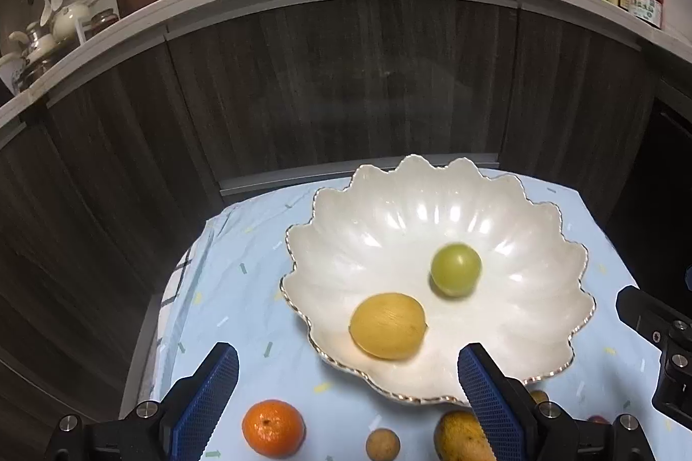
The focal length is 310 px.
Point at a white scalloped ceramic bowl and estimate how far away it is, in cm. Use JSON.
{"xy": [372, 236], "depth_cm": 34.5}
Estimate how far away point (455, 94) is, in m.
0.469
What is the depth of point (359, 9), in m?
0.357
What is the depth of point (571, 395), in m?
0.208
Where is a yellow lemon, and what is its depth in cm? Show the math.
Pixel: (386, 325)
Endpoints: (353, 313), (423, 336)
Size in pixels = √((423 − 353)² + (336 − 313)²) = 74 px
Real size ≈ 5.7 cm
Distance from the camera = focal length × real size ÷ size in pixels = 310 × 5.7 ÷ 74 = 23.9 cm
